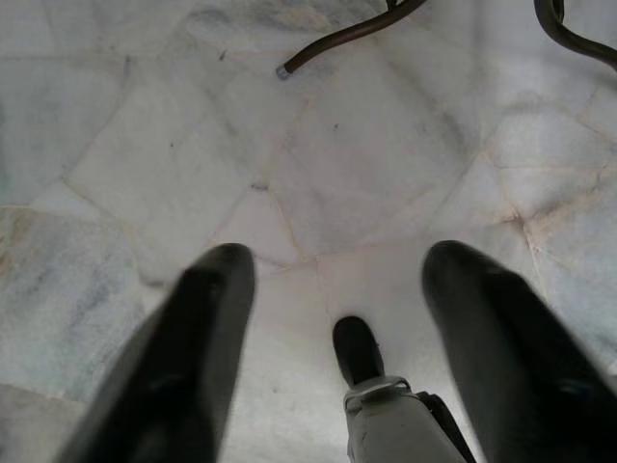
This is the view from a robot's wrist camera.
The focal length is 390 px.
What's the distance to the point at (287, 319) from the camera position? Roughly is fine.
0.67 meters.
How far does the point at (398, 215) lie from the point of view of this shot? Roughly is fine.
0.69 meters.
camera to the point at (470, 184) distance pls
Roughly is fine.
0.69 meters.
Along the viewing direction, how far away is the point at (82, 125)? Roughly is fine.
0.78 meters.
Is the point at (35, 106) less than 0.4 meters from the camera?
No.
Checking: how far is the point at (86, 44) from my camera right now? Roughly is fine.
0.82 meters.
